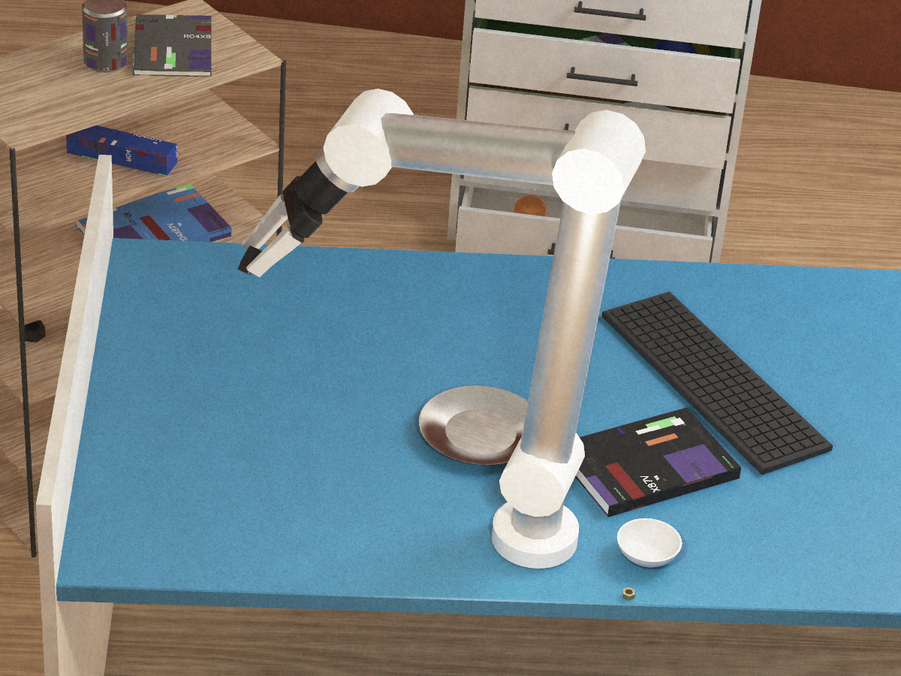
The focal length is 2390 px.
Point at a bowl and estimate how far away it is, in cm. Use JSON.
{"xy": [649, 542], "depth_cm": 337.9}
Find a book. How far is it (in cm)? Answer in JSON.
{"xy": [652, 462], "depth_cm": 349.7}
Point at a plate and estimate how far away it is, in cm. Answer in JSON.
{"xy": [474, 424], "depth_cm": 356.9}
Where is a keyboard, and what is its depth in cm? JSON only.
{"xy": [717, 383], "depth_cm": 366.6}
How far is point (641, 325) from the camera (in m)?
3.774
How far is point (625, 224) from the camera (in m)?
5.239
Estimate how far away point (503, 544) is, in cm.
332.2
